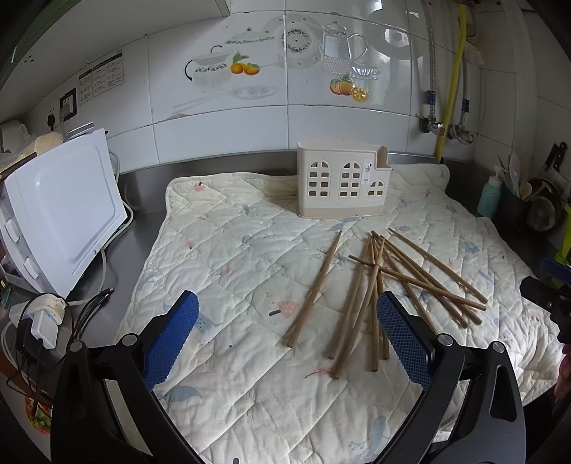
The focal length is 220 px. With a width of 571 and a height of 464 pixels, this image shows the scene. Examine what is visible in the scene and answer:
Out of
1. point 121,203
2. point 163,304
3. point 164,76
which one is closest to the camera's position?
point 163,304

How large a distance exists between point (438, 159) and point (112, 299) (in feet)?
2.793

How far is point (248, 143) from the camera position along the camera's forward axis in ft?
1.595

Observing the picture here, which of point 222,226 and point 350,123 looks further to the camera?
point 350,123

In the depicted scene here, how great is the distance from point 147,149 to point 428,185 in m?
0.785

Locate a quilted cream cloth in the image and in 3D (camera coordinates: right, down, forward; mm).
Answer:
(250,374), at (-36, 144, 188)

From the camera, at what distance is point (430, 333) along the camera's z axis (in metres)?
0.067

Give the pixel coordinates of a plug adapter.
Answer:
(45,321)

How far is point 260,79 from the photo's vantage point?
0.405 m

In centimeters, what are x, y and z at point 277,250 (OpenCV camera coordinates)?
(-1.2, 3.0, 35.9)

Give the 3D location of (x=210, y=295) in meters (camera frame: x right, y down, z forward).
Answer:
(-0.101, 0.086, 0.278)

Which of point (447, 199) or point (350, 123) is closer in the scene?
point (350, 123)

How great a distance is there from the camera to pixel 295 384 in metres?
0.180

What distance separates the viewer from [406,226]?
41.4 centimetres

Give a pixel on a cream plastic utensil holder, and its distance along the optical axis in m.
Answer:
[341, 180], 0.406 m

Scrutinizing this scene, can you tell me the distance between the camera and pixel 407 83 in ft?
1.371

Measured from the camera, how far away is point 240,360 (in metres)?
0.202

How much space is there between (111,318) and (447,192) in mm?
902

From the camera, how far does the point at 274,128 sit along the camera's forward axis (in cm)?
47.4

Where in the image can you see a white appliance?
(66, 210)

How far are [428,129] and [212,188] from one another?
1.959 ft
